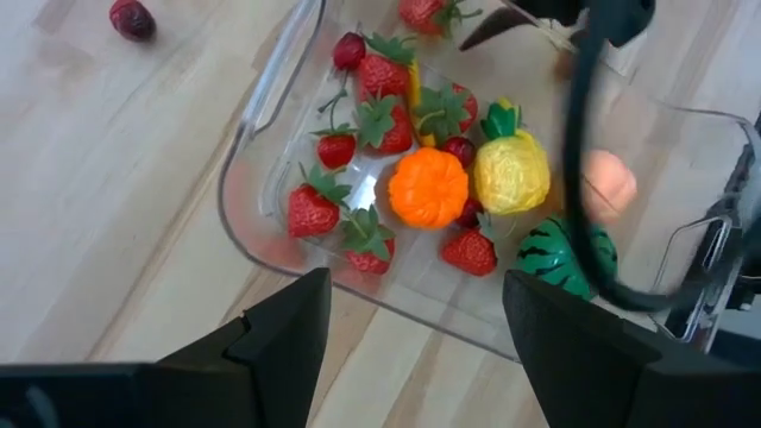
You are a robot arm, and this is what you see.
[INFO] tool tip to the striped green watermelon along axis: 122 millimetres
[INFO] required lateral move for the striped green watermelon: right
